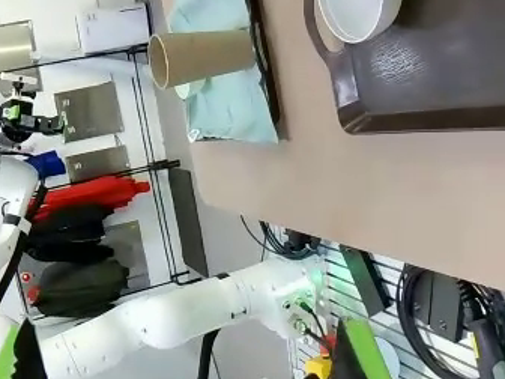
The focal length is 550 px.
* **the brown cup at x=181, y=56 width estimate:** 0.070 metres.
* **range to the brown cup at x=181, y=56:** 0.793 metres.
* **est. length of the brown cup at x=181, y=56:** 0.164 metres.
* **the white bowl at x=358, y=14 camera depth:** 0.545 metres.
* **distance the white bowl at x=358, y=14 to the brown cup at x=181, y=56:** 0.313 metres.
